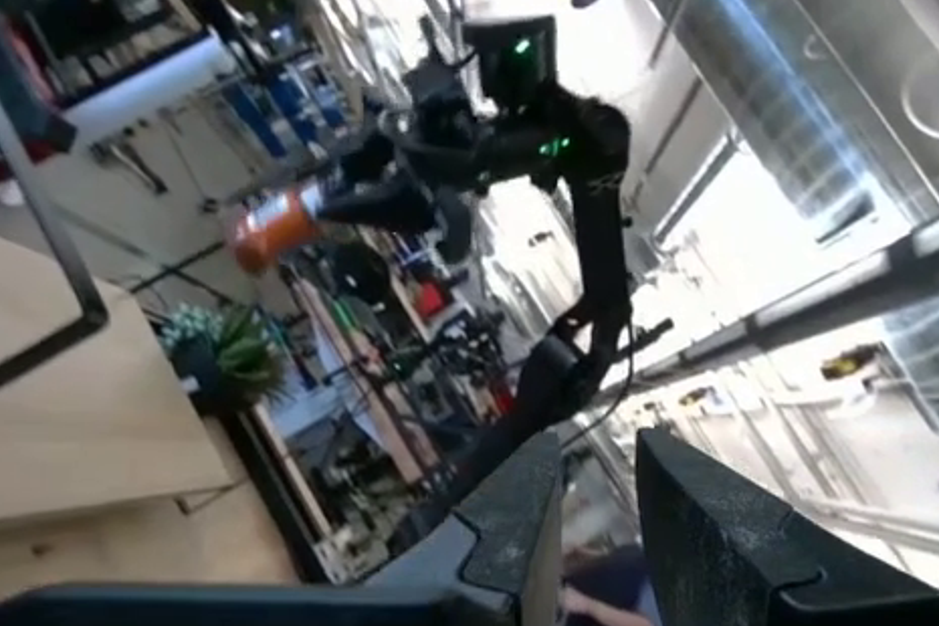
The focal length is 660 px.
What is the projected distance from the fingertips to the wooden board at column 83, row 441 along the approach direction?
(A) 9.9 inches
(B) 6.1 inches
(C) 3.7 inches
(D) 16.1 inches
A

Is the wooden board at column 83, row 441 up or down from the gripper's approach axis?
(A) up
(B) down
B

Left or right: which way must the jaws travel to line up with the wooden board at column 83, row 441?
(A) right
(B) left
B

